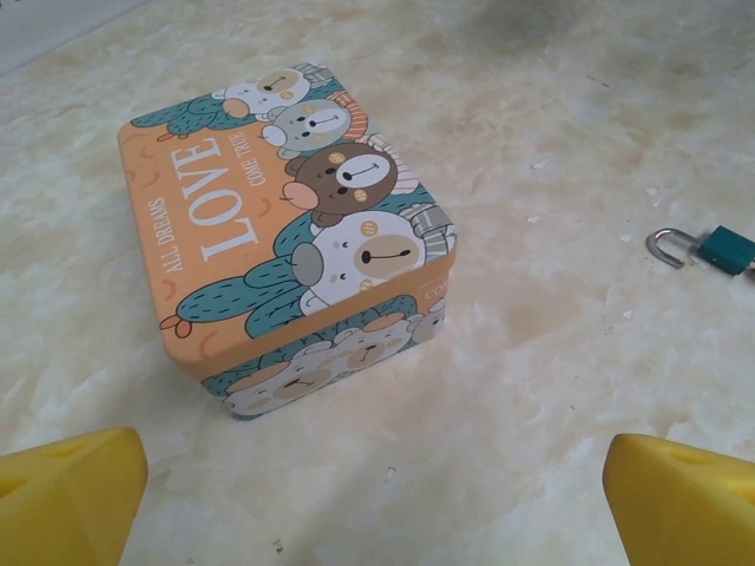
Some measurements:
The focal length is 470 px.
Only counting the approach direction, the padlock near <709, 248> is forward of the fingertip plane by 17 centimetres.
From the hand's current position, the padlock near <709, 248> is to the right.
